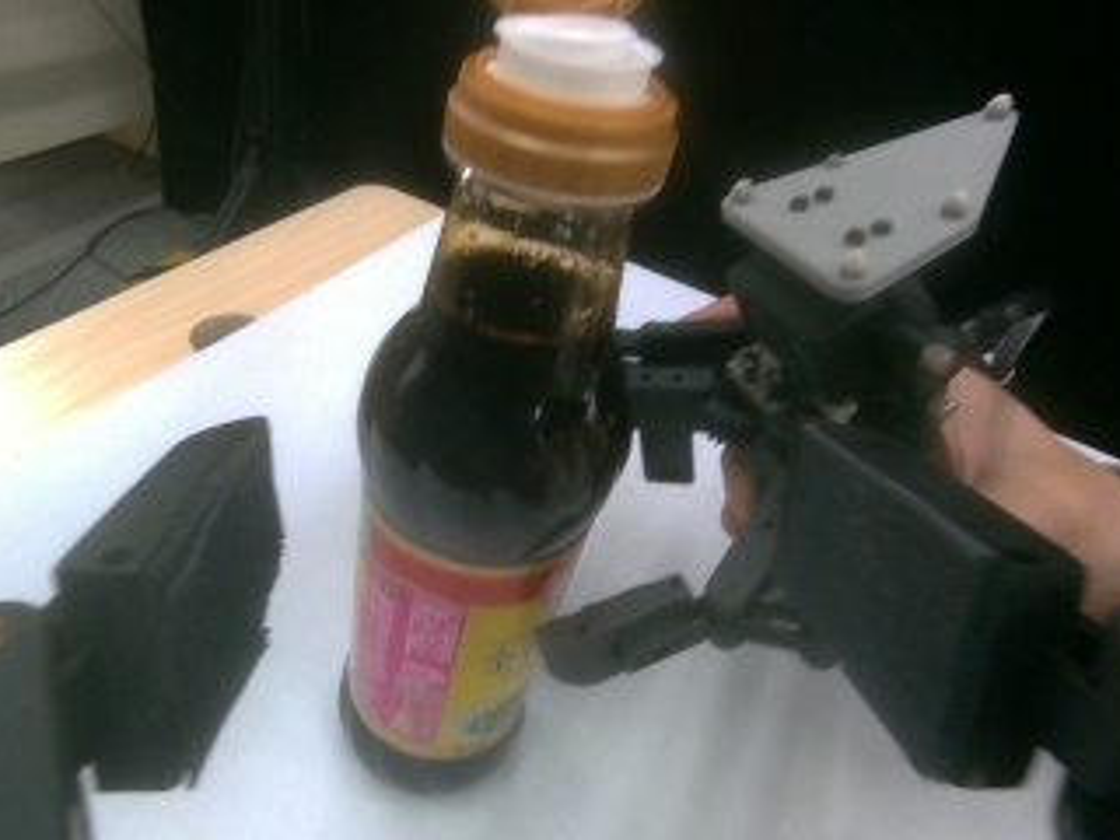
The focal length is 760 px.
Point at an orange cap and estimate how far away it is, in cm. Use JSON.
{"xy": [582, 148], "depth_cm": 12.2}
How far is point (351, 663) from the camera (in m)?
0.237
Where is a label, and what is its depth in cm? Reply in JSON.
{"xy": [453, 617], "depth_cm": 18.8}
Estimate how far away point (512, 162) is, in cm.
12.6
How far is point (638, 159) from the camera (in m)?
0.125
